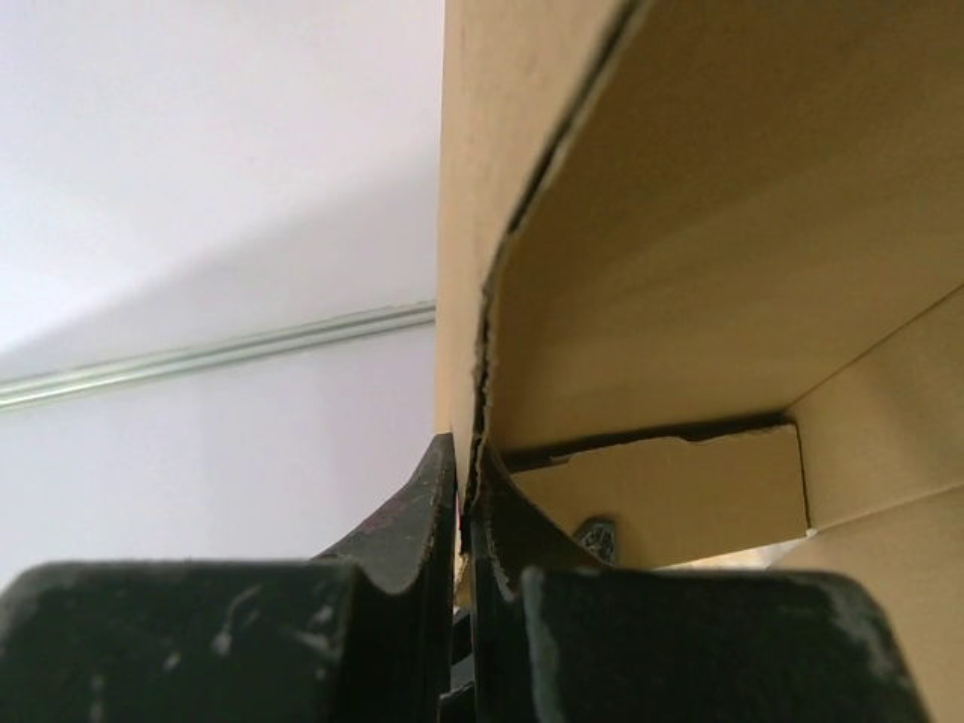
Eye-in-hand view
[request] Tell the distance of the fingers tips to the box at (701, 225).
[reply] 85 mm
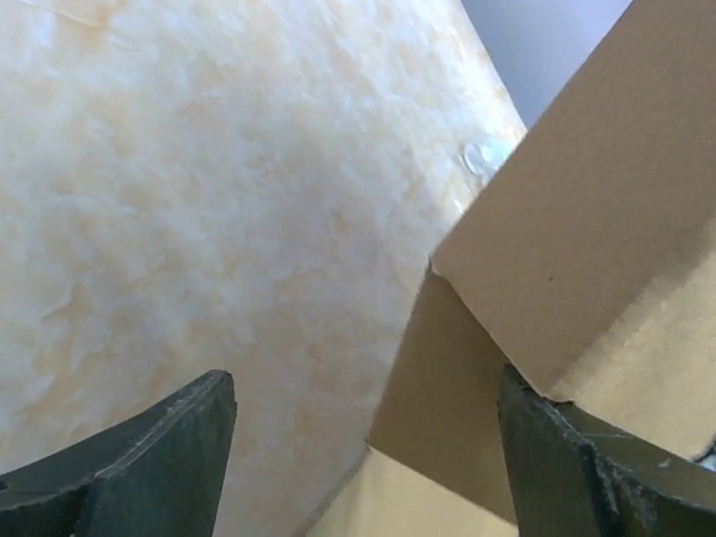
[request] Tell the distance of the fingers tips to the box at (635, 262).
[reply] 70 mm
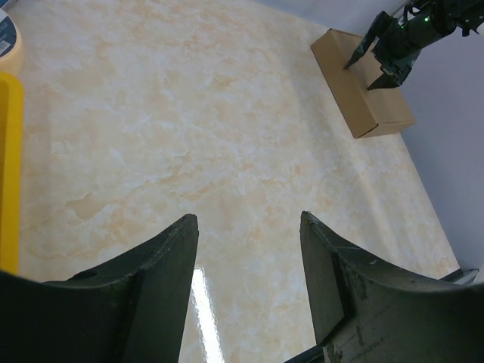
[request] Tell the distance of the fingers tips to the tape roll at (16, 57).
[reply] 360 mm
